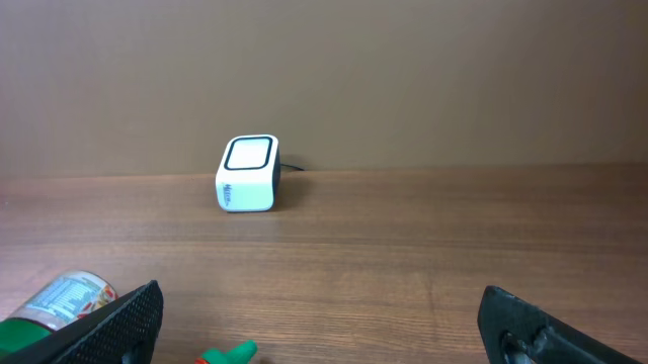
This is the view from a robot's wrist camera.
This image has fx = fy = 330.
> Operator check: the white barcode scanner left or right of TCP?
Left!
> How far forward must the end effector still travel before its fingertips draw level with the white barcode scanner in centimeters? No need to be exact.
Roughly 39 cm ahead of the tips.
